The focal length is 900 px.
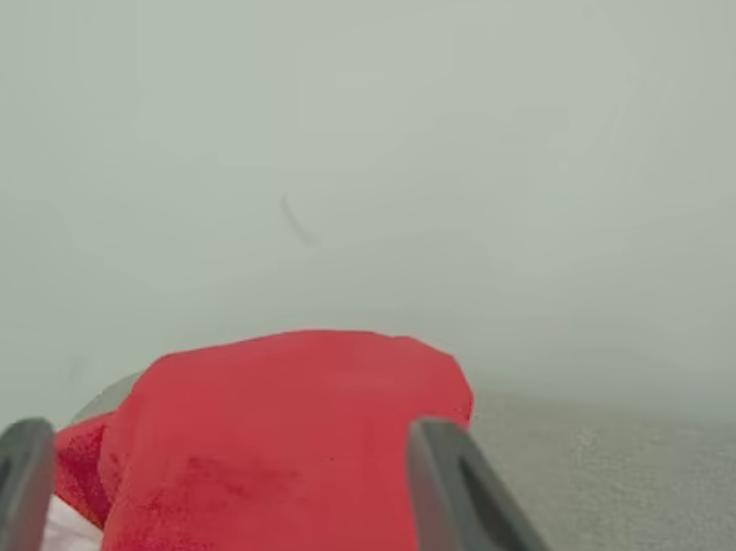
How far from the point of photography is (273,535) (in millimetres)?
244

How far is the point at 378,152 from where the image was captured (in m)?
0.586

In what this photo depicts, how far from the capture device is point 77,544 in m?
0.271

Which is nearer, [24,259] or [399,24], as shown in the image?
[399,24]

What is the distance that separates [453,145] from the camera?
57.6cm

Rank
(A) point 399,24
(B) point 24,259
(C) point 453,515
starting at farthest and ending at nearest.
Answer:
(B) point 24,259
(A) point 399,24
(C) point 453,515

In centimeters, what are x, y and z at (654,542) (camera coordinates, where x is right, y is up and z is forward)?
(11.5, -11.0, 38.1)

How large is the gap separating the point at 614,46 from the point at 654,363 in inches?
8.44

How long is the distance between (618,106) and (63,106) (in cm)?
35.5

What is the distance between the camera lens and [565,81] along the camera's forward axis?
0.548 meters

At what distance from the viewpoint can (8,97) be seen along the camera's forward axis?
61.0 cm

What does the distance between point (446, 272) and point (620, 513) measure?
0.253m

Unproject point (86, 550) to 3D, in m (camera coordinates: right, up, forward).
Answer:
(-0.089, -0.088, 0.270)

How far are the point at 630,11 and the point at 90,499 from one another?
39.8cm

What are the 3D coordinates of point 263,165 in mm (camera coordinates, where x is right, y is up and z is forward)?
(-71, 73, 603)

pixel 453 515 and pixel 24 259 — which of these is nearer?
pixel 453 515

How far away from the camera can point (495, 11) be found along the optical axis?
1.757ft

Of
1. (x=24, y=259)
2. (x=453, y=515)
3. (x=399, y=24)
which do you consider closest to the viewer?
(x=453, y=515)

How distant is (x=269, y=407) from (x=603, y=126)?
1.164 feet

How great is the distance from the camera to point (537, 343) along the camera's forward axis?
0.634m

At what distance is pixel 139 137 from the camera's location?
60.9cm

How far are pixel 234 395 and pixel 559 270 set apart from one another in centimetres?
37.5
